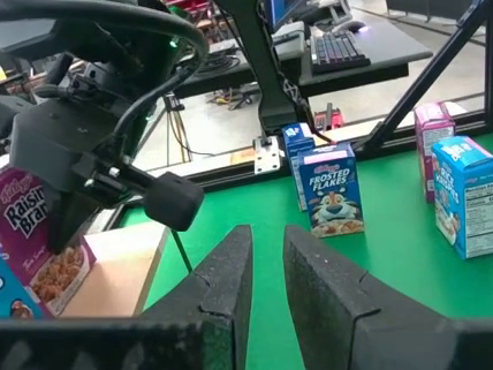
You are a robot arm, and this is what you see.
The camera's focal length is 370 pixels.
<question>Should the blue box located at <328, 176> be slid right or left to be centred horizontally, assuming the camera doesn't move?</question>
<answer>left</answer>
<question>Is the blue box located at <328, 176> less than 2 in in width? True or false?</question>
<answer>False</answer>
